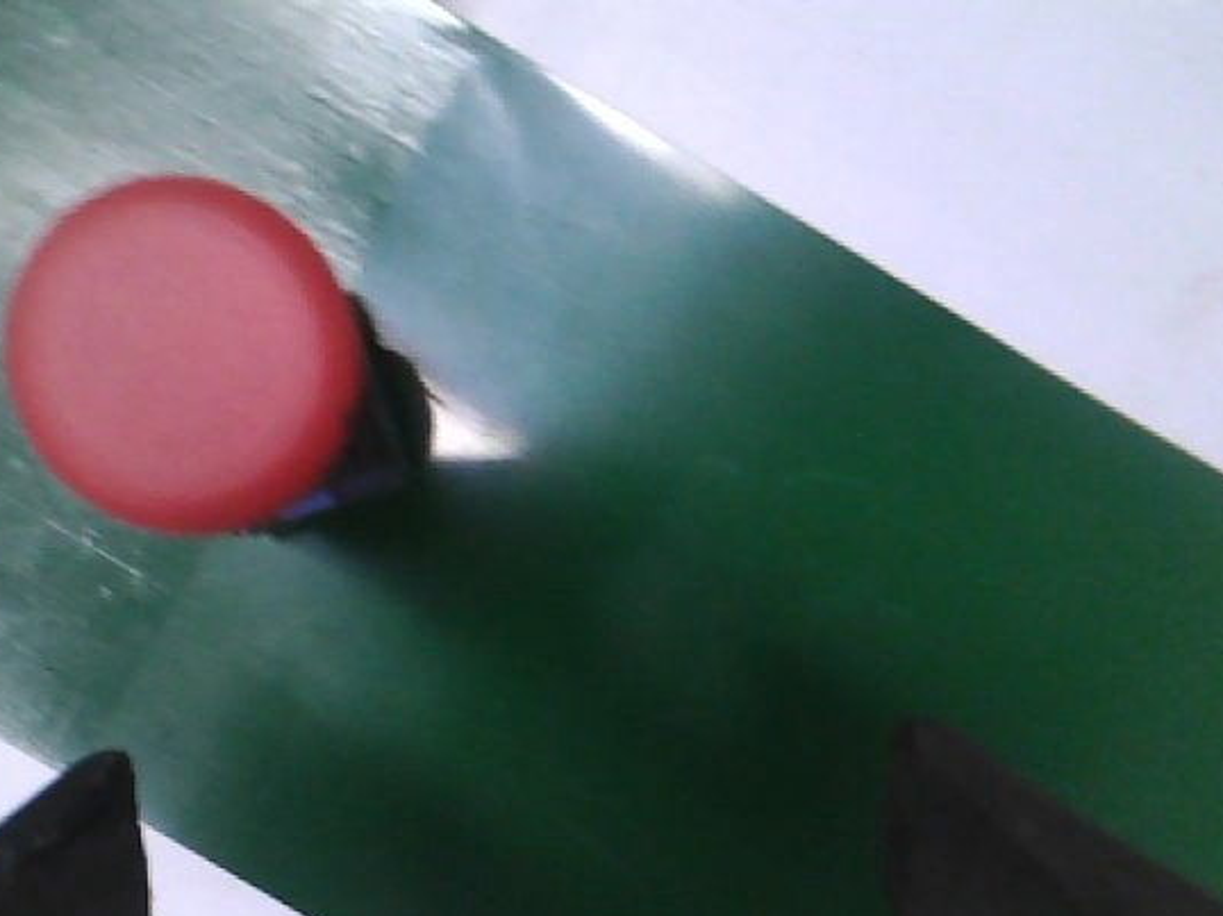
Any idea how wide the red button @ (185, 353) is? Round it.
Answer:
3 centimetres
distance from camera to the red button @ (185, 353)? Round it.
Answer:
9 centimetres
